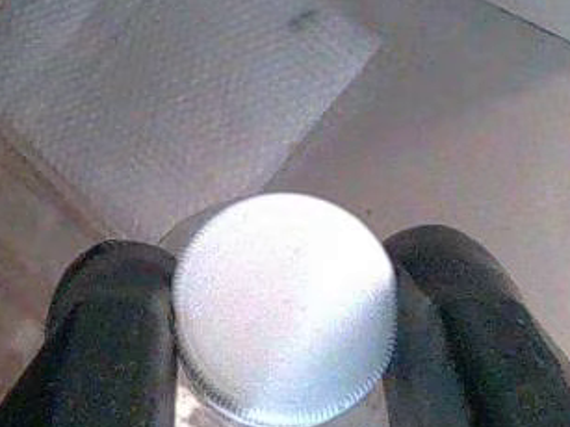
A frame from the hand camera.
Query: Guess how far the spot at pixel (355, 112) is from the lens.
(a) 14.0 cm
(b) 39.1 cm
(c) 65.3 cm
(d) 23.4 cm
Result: c
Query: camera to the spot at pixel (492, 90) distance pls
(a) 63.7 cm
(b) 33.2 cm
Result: a
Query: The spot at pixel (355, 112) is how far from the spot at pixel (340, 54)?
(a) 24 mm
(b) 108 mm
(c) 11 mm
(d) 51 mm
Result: d
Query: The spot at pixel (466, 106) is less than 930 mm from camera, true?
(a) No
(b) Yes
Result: b
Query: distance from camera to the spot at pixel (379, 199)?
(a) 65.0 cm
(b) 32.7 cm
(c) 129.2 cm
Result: a
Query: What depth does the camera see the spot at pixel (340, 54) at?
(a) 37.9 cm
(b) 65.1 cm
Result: b
